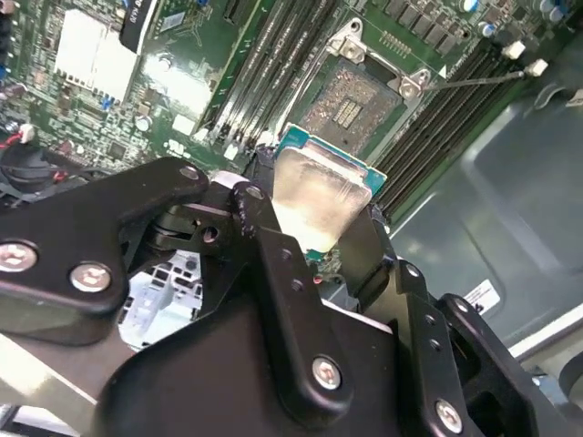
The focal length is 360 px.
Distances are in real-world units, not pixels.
[INFO] the point at x=519, y=124 / the point at x=259, y=233 distance: 9.0 inches
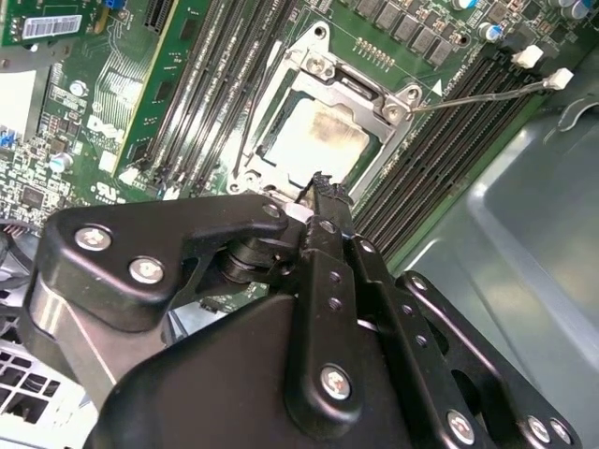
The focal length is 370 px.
[INFO] the point at x=295, y=258 / the point at x=28, y=272 distance: 8.4 inches
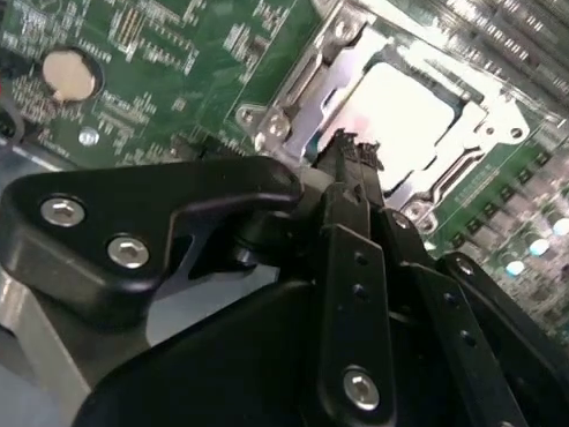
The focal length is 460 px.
[INFO] the point at x=49, y=145 / the point at x=246, y=118 distance: 3.5 inches
